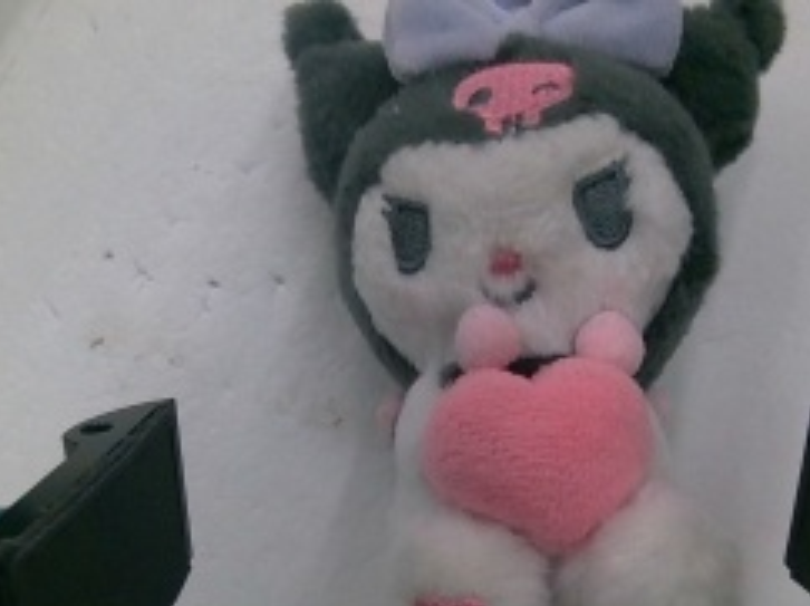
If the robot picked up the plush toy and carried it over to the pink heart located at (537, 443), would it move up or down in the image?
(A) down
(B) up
(A)
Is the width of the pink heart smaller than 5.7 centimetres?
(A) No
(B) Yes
(B)
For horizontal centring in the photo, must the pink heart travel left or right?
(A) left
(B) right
(A)
